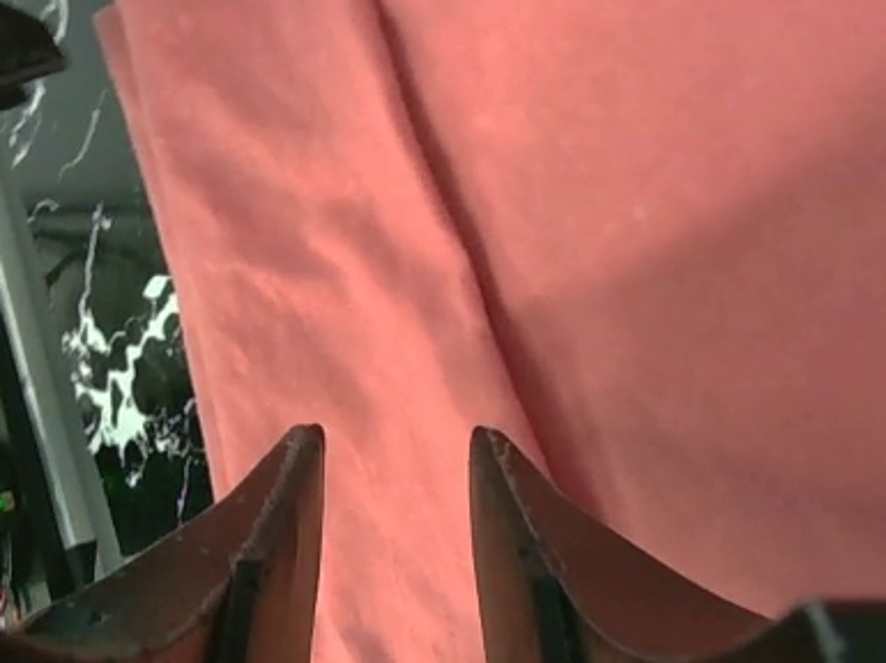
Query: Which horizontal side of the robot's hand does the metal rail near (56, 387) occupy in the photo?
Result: left
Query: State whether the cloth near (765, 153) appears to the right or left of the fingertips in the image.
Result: right
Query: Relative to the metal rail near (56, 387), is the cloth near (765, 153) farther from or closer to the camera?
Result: closer
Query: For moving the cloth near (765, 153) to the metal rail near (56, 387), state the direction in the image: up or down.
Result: down
